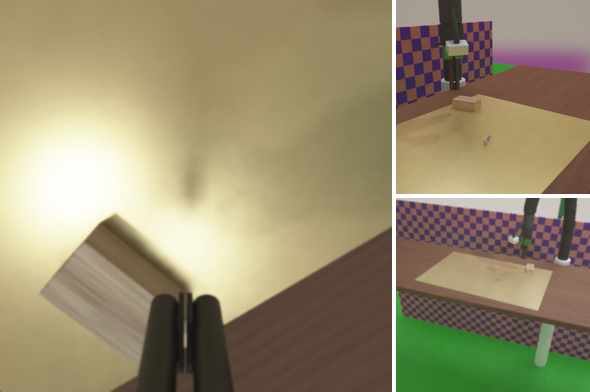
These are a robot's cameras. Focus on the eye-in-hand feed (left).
est. distance the spot at pixel (214,120) to the block seen at (109,291): 10.1 centimetres
the spot at pixel (355,108) compared to the spot at pixel (357,368), nearer: the spot at pixel (355,108)
dist the spot at pixel (355,108) to the spot at pixel (182,23): 9.5 centimetres
the block seen at (109,291) z distance from camera: 16.2 centimetres
distance camera to the spot at pixel (143,7): 15.3 centimetres
shallower of the spot at pixel (269,43) and the spot at pixel (78,382): the spot at pixel (269,43)
